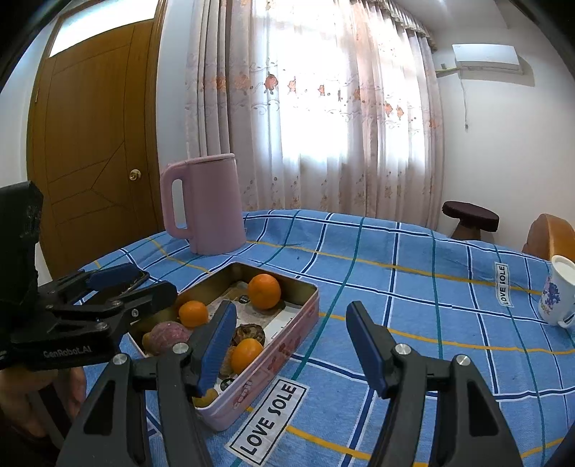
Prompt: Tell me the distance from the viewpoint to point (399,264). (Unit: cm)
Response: Approximately 36.4 centimetres

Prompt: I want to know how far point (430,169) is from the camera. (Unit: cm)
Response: Approximately 176.3 centimetres

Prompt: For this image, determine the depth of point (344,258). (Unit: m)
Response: Approximately 0.409 metres

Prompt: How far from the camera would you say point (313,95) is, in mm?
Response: Approximately 1069 millimetres

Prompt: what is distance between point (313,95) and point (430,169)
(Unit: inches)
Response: Approximately 56.5 inches

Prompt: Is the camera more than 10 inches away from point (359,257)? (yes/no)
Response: Yes

